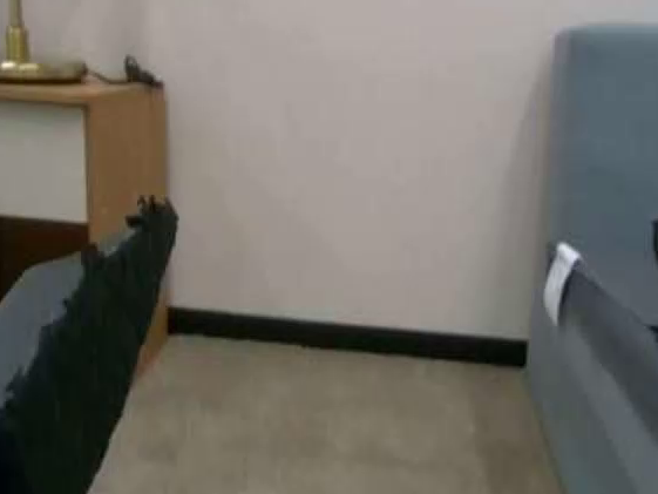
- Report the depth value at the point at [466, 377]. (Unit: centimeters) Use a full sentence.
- The z-distance from the camera to the point at [466, 377] is 124.5cm.
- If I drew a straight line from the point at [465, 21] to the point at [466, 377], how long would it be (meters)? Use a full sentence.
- Taking depth into account, the point at [465, 21] and the point at [466, 377] are 0.574m apart.
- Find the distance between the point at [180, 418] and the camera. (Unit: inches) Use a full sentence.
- The distance between the lens and the point at [180, 418] is 42.5in.
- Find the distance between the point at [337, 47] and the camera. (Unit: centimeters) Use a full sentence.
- From the viewpoint of this photo, the point at [337, 47] is 122.0cm away.
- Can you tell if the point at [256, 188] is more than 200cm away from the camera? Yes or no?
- no
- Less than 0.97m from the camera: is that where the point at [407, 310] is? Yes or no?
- no
